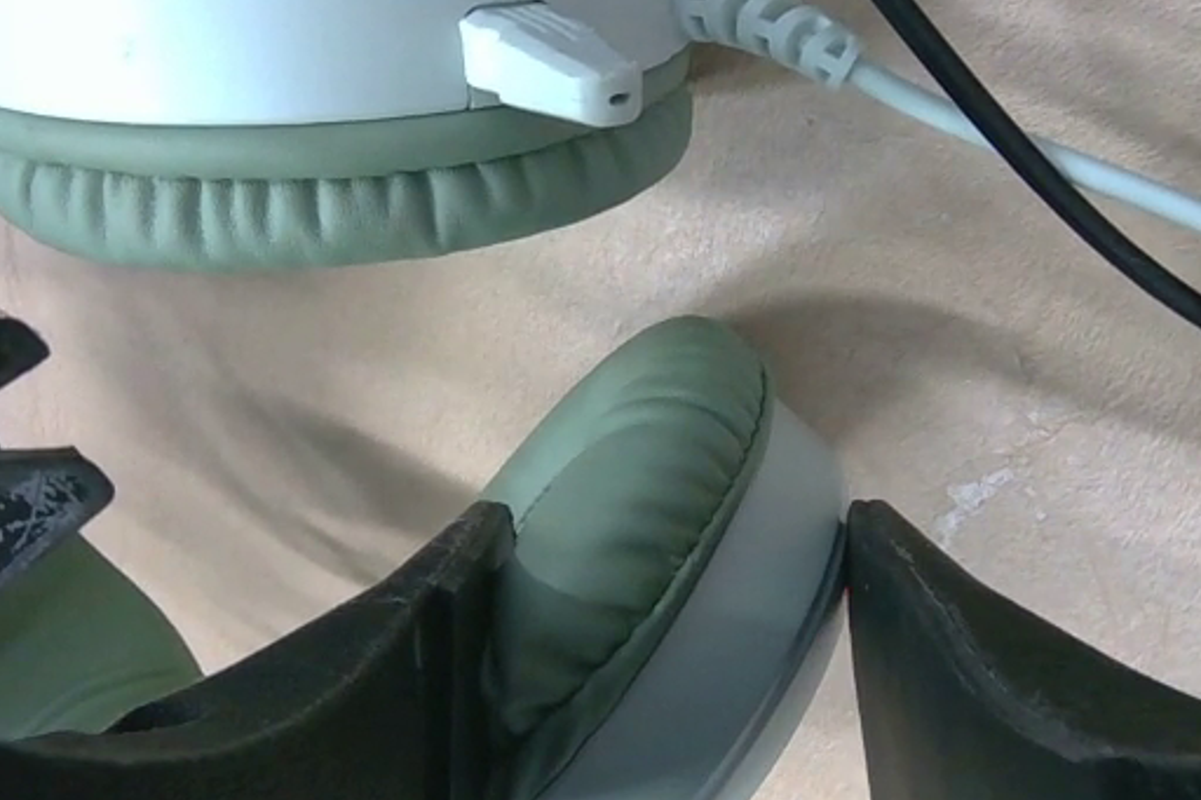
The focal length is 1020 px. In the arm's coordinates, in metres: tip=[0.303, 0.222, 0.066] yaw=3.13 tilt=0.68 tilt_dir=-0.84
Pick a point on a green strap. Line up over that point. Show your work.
Green strap: at (66, 655)
Where the gripper would land: (820, 394)
Gap right in the image: about -0.110 m
Gap up in the image: about -0.041 m
Image right, in the arm's axes = (cos(yaw), sin(yaw)) = (cos(3.13), sin(3.13)) = (-1.000, 0.012)
Image up, in the arm's axes = (-sin(yaw), cos(yaw)) = (-0.012, -1.000)
Move = gap right * image right + gap up * image up = -0.110 * (-1.000, 0.012) + (-0.041) * (-0.012, -1.000) = (0.110, 0.040) m
Target = tip + move = (0.303, 0.222) + (0.110, 0.040) = (0.413, 0.262) m
Length of the move = sqrt(0.110^2 + 0.040^2) = 0.117 m
Lined up already (within 0.02 m)? 0.117 >= 0.02, so no
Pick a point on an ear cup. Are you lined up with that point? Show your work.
Ear cup: at (432, 186)
Where the gripper would land: (820, 394)
Gap right in the image: about -0.014 m
Gap up in the image: about 0.053 m
Image right, in the arm's axes = (cos(yaw), sin(yaw)) = (cos(3.13), sin(3.13)) = (-1.000, 0.012)
Image up, in the arm's axes = (-sin(yaw), cos(yaw)) = (-0.012, -1.000)
Move = gap right * image right + gap up * image up = -0.014 * (-1.000, 0.012) + 0.053 * (-0.012, -1.000) = (0.013, -0.053) m
Target = tip + move = (0.303, 0.222) + (0.013, -0.053) = (0.316, 0.169) m
Length of the move = sqrt(0.013^2 + (-0.053)^2) = 0.055 m
Lined up (within 0.02 m)? 0.055 >= 0.02, so no
